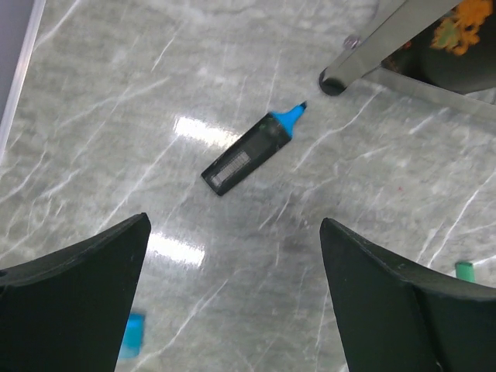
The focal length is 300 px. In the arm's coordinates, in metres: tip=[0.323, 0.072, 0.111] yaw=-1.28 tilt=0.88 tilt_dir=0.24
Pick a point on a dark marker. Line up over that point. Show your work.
Dark marker: at (271, 133)
Spot straight below the gripper: (232, 209)
Error right in the picture ≈ 0.029 m
Error up in the picture ≈ 0.059 m
Picture right, in the arm's axes = (cos(yaw), sin(yaw)) = (cos(-1.28), sin(-1.28)) = (0.287, -0.958)
Picture up, in the arm's axes = (-sin(yaw), cos(yaw)) = (0.958, 0.287)
Move = error right × picture right + error up × picture up = 0.029 × (0.287, -0.958) + 0.059 × (0.958, 0.287) = (0.065, -0.011) m
New position = tip + move = (0.323, 0.072) + (0.065, -0.011) = (0.388, 0.061) m
Length of the move = √(0.065² + (-0.011)²) = 0.066 m
Lined up to begin with (within 0.02 m)? 0.066 ≥ 0.02, so no
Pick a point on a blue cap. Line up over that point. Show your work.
Blue cap: at (288, 118)
Spot straight below the gripper: (232, 209)
Error right in the picture ≈ 0.042 m
Error up in the picture ≈ 0.072 m
Picture right, in the arm's axes = (cos(yaw), sin(yaw)) = (cos(-1.28), sin(-1.28)) = (0.287, -0.958)
Picture up, in the arm's axes = (-sin(yaw), cos(yaw)) = (0.958, 0.287)
Move = error right × picture right + error up × picture up = 0.042 × (0.287, -0.958) + 0.072 × (0.958, 0.287) = (0.081, -0.020) m
New position = tip + move = (0.323, 0.072) + (0.081, -0.020) = (0.404, 0.052) m
Length of the move = √(0.081² + (-0.020)²) = 0.083 m
Lined up to begin with (within 0.02 m)? 0.083 ≥ 0.02, so no
